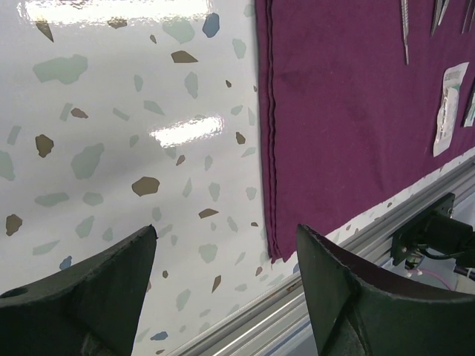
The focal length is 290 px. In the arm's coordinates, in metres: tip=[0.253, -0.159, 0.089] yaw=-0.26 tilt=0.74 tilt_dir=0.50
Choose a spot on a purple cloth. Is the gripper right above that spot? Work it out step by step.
Purple cloth: pixel (349, 114)
Spot straight below the gripper: (169, 181)
Offset right in the picture: about 0.193 m
Offset up in the picture: about 0.036 m
Picture right, in the arm's axes = (cos(yaw), sin(yaw)) = (cos(-0.26), sin(-0.26)) = (0.966, -0.257)
Picture up, in the arm's axes = (-sin(yaw), cos(yaw)) = (0.257, 0.966)
Move = offset right * picture right + offset up * picture up = 0.193 * (0.966, -0.257) + 0.036 * (0.257, 0.966) = (0.196, -0.015) m
New position = tip + move = (0.253, -0.159) + (0.196, -0.015) = (0.449, -0.174) m
Length of the move = sqrt(0.196^2 + (-0.015)^2) = 0.197 m
Lined up (within 0.02 m)? 0.197 >= 0.02, so no
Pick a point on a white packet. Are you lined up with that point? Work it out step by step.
White packet: pixel (454, 74)
Spot straight below the gripper: (169, 181)
Offset right in the picture: about 0.430 m
Offset up in the picture: about 0.077 m
Picture right, in the arm's axes = (cos(yaw), sin(yaw)) = (cos(-0.26), sin(-0.26)) = (0.966, -0.257)
Picture up, in the arm's axes = (-sin(yaw), cos(yaw)) = (0.257, 0.966)
Move = offset right * picture right + offset up * picture up = 0.430 * (0.966, -0.257) + 0.077 * (0.257, 0.966) = (0.435, -0.036) m
New position = tip + move = (0.253, -0.159) + (0.435, -0.036) = (0.688, -0.195) m
Length of the move = sqrt(0.435^2 + (-0.036)^2) = 0.436 m
Lined up (within 0.02 m)? 0.436 >= 0.02, so no
